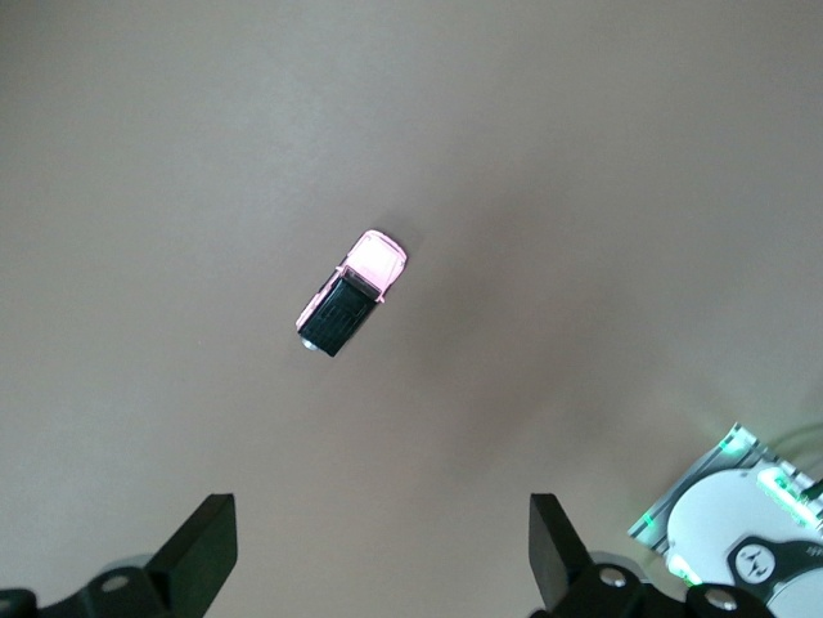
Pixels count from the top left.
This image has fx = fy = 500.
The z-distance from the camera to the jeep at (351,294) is 470 mm.
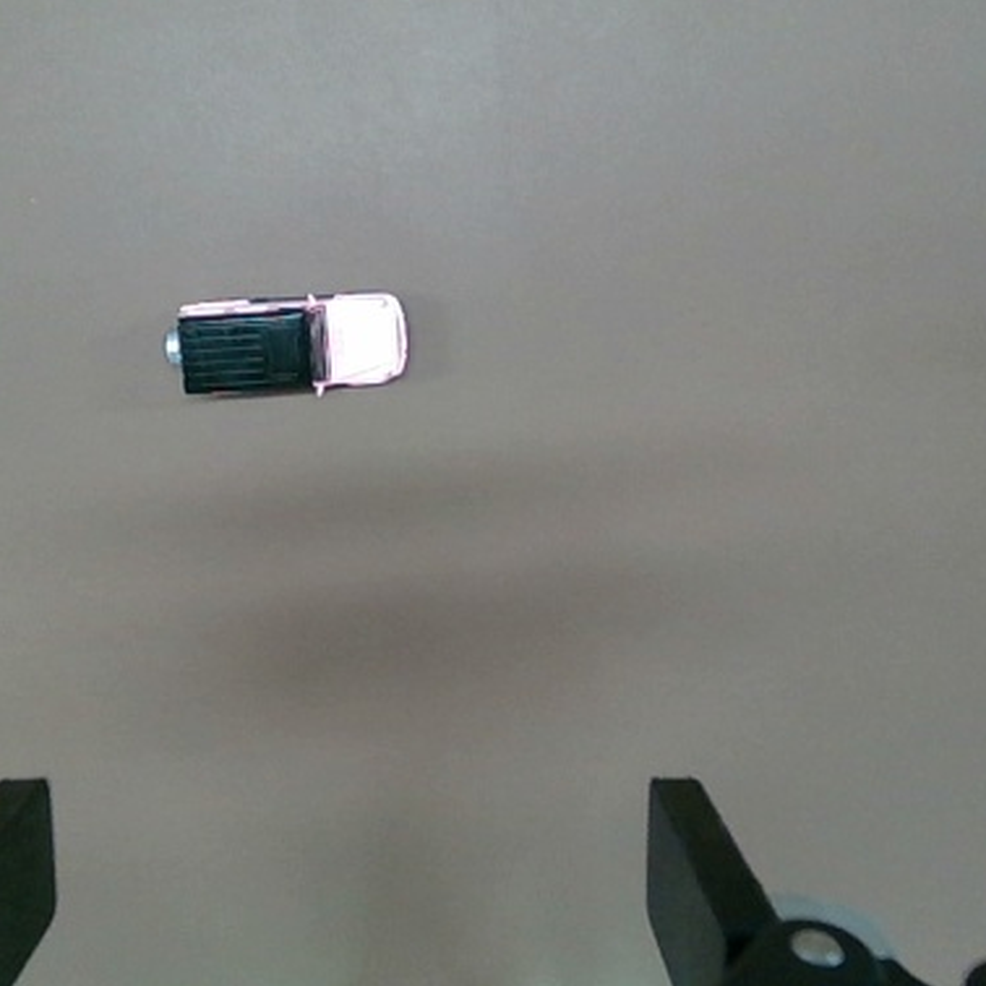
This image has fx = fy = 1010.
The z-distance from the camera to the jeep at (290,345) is 551 mm.
